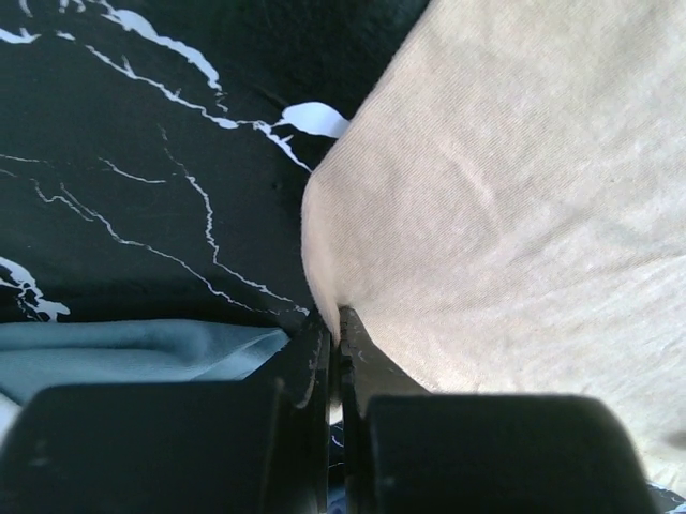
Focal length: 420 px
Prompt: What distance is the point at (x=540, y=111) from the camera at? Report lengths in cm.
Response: 10.1 cm

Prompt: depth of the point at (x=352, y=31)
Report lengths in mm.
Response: 90 mm

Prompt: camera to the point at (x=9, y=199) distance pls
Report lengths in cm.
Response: 12.2 cm

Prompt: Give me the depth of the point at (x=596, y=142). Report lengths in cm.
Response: 10.6 cm

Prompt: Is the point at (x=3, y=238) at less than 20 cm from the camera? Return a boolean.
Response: True

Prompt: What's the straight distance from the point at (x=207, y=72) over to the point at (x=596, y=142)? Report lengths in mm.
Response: 98 mm

